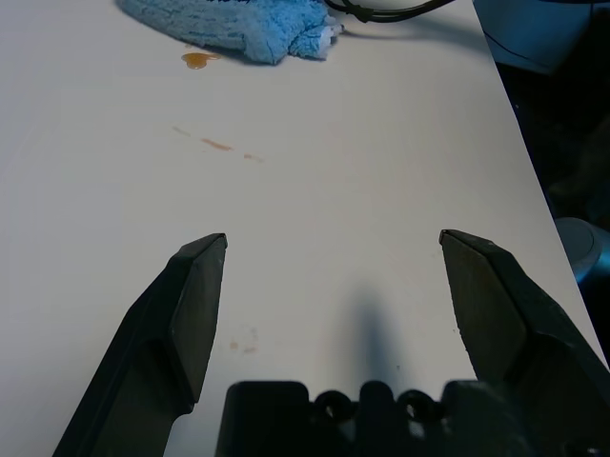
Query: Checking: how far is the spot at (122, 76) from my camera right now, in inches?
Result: Approximately 9.8 inches.
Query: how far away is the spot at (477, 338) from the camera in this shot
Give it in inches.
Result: Approximately 3.7 inches.
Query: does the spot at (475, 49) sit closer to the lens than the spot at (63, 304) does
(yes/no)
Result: No.
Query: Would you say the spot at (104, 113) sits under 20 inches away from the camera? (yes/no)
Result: Yes.
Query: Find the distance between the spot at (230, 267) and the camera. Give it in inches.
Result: Approximately 6.6 inches.
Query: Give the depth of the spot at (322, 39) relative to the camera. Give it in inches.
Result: Approximately 12.0 inches.
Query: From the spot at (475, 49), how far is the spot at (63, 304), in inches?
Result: Approximately 16.7 inches.
